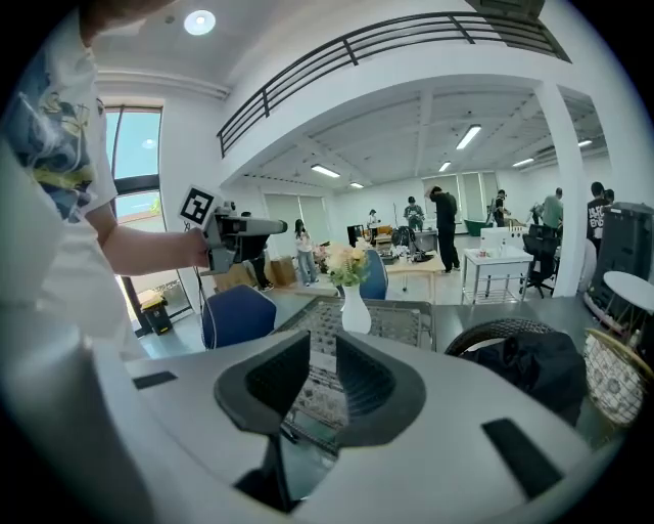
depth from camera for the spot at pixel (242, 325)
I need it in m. 0.798
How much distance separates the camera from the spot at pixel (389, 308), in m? 0.649
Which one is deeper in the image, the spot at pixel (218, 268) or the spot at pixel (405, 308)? spot at pixel (405, 308)
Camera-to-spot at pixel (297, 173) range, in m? 3.269
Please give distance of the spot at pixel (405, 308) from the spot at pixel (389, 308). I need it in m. 0.068
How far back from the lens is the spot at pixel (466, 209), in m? 4.591
